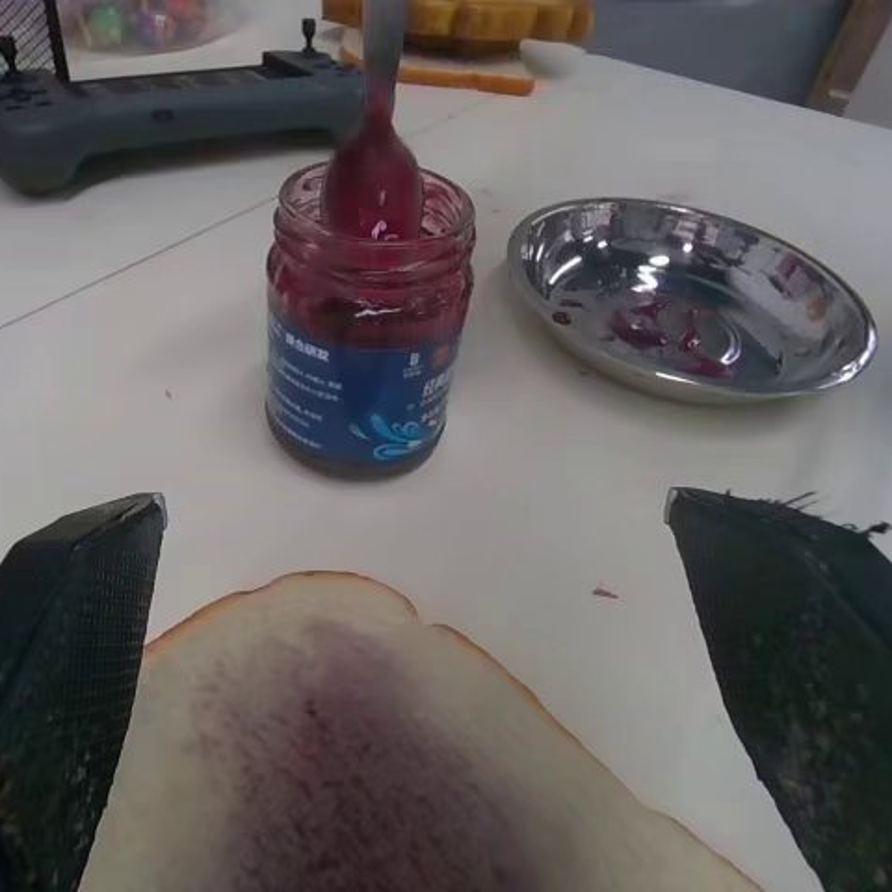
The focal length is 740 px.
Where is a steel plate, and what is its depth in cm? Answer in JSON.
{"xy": [692, 296], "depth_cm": 32.6}
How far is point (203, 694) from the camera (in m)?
0.17
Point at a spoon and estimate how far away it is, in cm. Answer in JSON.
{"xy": [370, 153], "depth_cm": 17.4}
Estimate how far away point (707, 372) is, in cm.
28.7
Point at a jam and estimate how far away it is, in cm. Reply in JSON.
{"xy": [363, 281], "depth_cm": 18.1}
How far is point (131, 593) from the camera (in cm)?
8.8
